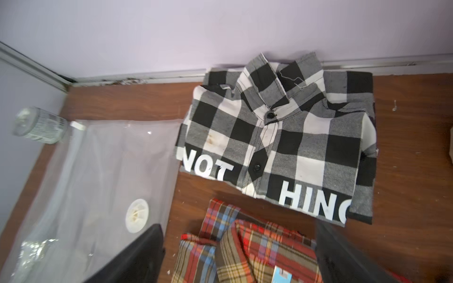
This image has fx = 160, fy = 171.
In order to align with the black-and-white check shirt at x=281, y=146, should the arm translate left or right?
=> Right
How much reach is still needed along the approach axis to get level with the black-and-white check shirt?
=> 169 millimeters
